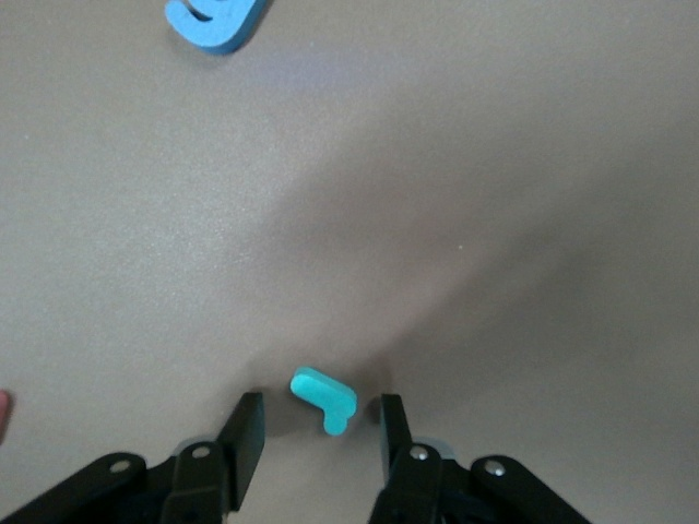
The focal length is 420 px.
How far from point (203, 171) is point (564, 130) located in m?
0.13

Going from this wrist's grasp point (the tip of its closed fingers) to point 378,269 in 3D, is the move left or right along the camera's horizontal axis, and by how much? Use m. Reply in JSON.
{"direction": "right", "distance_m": 0.020}

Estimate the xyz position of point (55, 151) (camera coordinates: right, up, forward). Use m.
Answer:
(-0.105, 0.040, 0.148)

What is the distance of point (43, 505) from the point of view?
3.72 inches

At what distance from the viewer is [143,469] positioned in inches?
4.28

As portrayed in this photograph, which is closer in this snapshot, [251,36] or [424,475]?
[424,475]

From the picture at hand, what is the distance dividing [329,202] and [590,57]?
103 mm

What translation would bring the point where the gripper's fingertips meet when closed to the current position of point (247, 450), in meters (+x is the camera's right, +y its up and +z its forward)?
(-0.023, -0.001, -0.028)

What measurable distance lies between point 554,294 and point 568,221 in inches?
1.06

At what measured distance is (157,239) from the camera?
0.496 ft

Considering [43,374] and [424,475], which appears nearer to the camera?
[424,475]

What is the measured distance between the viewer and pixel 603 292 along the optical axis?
15.4 centimetres

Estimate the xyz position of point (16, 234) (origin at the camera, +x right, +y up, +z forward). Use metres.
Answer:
(-0.121, 0.011, 0.151)

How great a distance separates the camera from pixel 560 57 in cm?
14.3

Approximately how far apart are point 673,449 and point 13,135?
27.0 centimetres

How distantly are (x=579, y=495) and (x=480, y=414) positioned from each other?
0.05 m

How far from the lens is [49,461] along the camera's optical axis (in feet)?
0.53

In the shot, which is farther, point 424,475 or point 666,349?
point 666,349

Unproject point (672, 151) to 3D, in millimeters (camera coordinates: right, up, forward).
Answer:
(113, 40, 147)

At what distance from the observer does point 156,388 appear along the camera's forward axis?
0.16 m

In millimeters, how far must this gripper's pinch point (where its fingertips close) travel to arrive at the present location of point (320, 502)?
34

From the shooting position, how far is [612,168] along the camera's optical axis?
14.8cm

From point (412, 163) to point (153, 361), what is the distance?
12.0 centimetres

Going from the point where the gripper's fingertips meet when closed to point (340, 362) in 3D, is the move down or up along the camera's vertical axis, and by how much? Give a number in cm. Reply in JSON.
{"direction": "up", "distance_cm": 2.3}

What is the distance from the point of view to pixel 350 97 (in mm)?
145
